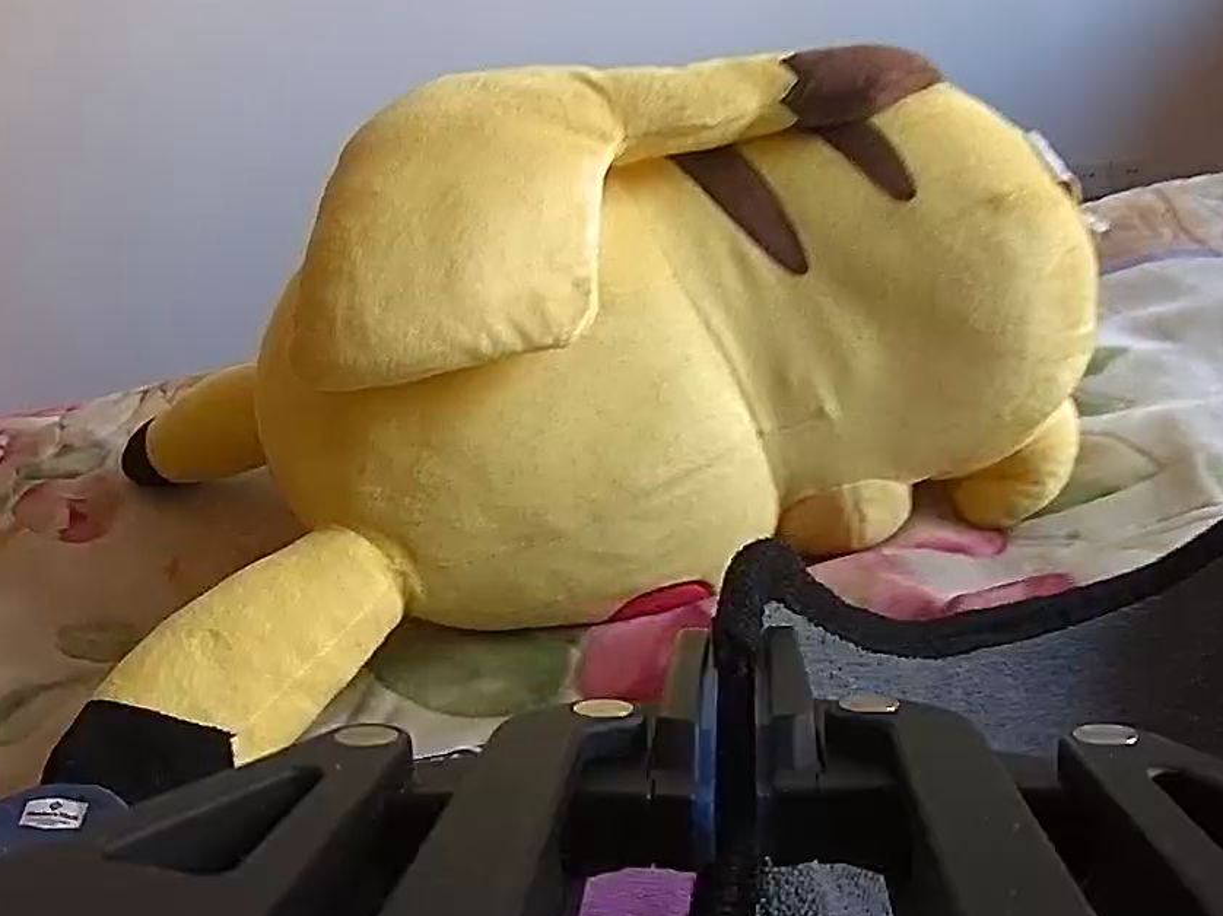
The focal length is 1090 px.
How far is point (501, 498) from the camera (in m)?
0.40
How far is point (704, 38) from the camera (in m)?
1.41
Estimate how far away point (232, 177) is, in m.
1.31
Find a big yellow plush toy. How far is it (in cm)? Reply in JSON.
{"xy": [591, 331], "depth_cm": 41.5}
